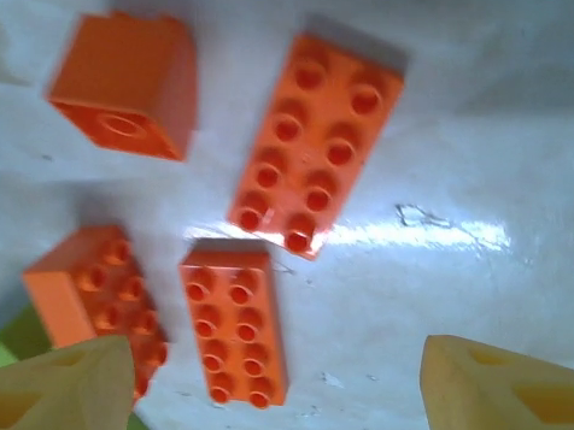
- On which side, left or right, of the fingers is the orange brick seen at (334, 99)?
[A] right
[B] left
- A
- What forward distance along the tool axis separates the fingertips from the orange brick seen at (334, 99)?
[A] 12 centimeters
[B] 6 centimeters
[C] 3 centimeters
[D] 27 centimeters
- B
